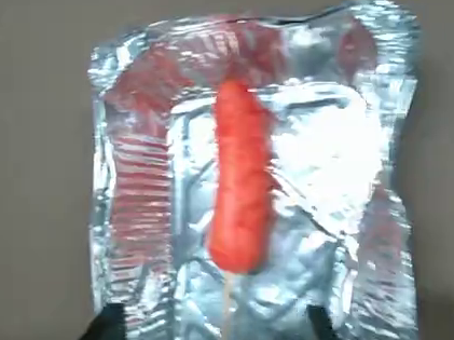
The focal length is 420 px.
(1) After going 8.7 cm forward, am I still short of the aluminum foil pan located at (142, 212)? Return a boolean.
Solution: false
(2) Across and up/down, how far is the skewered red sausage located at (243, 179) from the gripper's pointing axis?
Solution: To center the skewered red sausage located at (243, 179) on the tool axis, the gripper moves 0.4 in right and 1.8 in up.
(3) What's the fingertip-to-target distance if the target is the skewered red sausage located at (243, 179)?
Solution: The distance from the fingertips to the skewered red sausage located at (243, 179) is 3.2 in.
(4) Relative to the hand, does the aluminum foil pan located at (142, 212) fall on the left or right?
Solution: For alignment with the aluminum foil pan located at (142, 212), the direction of travel is left.
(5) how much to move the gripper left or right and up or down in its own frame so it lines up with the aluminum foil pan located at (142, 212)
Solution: Aligning the claw with the aluminum foil pan located at (142, 212) in the end effector's frame takes 1.7 in left and 1.1 in up.
